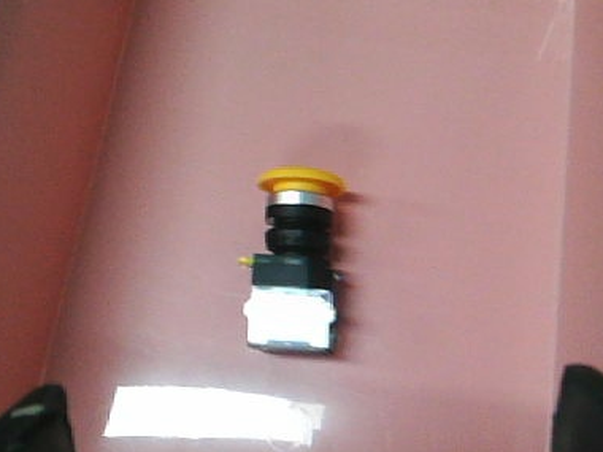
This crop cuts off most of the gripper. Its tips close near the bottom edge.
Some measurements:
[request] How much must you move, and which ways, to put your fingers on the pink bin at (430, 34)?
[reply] Right: 0.055 m; up: 0.023 m; forward: 0.292 m.
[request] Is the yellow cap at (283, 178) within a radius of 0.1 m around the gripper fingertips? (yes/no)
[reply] No.
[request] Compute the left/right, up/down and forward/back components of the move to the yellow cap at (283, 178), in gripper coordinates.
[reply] Left: 0.015 m; down: 0.027 m; forward: 0.218 m.
